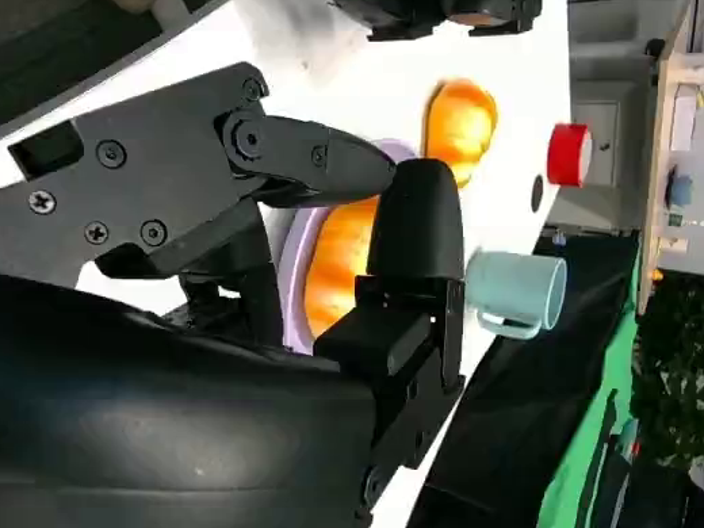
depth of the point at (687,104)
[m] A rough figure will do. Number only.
1.97
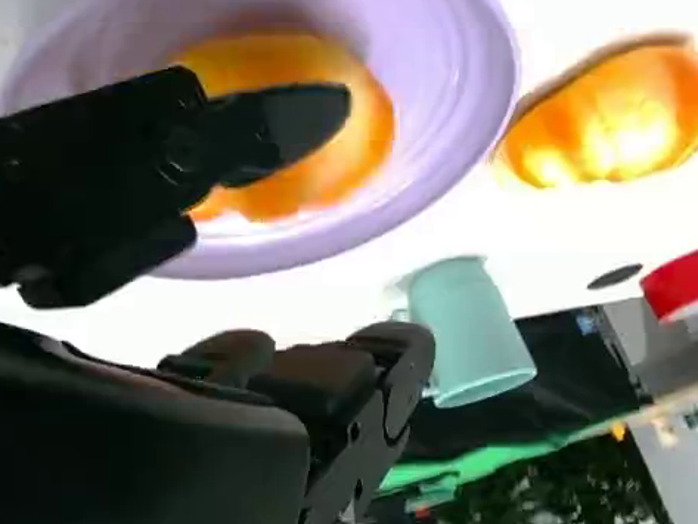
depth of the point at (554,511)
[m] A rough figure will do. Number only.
4.13
